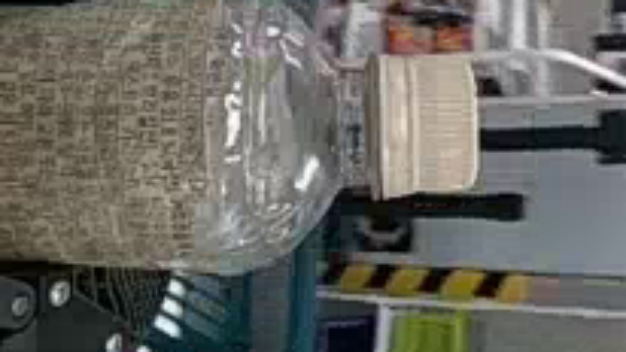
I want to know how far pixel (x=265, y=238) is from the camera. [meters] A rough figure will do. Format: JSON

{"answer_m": 0.14}

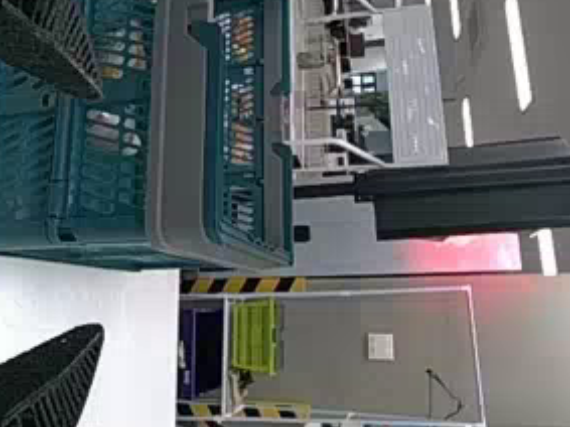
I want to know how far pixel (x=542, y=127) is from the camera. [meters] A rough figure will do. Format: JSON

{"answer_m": 3.98}

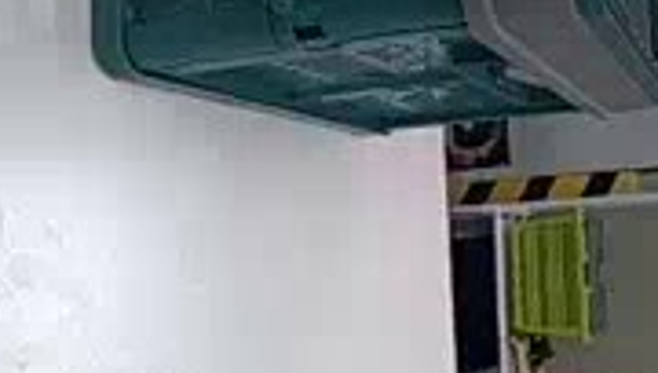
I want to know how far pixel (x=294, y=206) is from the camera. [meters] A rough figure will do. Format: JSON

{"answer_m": 0.57}

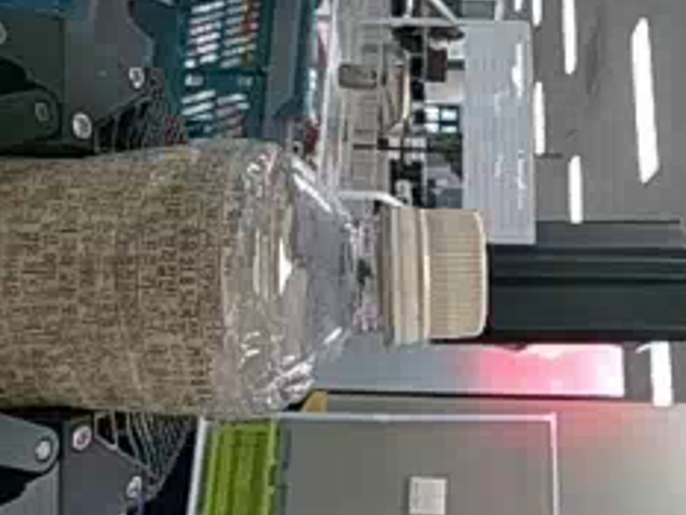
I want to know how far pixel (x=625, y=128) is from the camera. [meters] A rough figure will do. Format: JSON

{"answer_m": 5.19}

